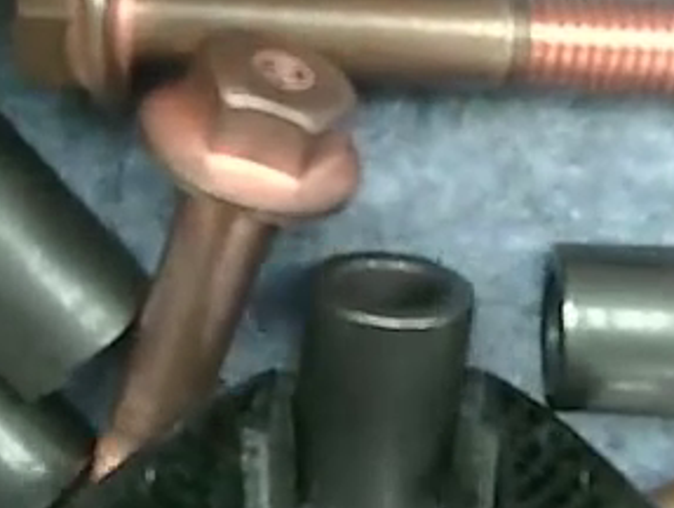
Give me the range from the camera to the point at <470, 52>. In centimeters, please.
10.3 centimeters.
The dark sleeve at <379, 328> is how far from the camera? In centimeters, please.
10.2 centimeters.
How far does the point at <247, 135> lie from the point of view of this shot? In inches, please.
3.9 inches.
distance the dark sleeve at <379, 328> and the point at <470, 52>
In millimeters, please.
28 millimeters.
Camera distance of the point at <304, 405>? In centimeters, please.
11.2 centimeters.
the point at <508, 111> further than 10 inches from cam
No.
